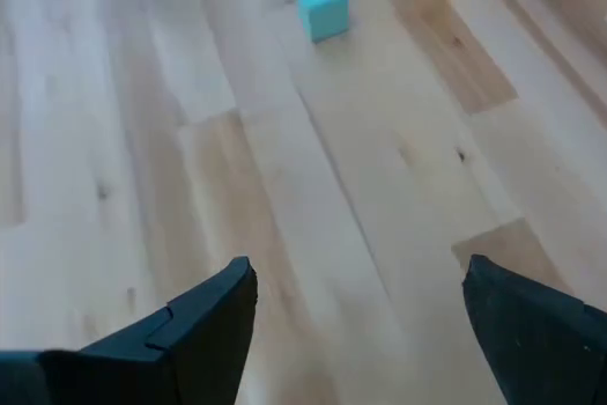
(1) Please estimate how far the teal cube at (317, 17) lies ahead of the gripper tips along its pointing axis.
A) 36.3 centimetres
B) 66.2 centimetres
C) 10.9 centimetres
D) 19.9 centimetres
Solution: D
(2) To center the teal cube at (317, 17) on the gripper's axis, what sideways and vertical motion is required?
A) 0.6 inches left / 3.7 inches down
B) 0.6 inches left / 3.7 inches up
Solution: B
